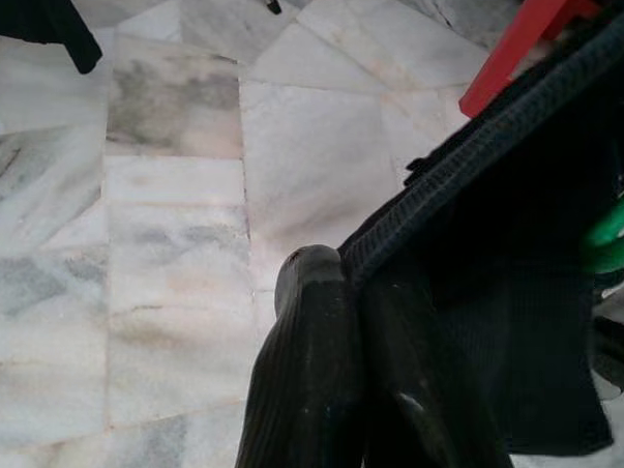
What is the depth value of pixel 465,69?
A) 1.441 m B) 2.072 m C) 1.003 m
C)
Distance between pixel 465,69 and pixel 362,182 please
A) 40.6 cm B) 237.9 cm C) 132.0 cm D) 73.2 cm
A)
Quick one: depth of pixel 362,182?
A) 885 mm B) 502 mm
A)
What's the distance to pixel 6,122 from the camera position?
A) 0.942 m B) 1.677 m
A)
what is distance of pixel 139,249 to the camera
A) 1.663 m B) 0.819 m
B)
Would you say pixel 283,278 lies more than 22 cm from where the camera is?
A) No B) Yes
A)
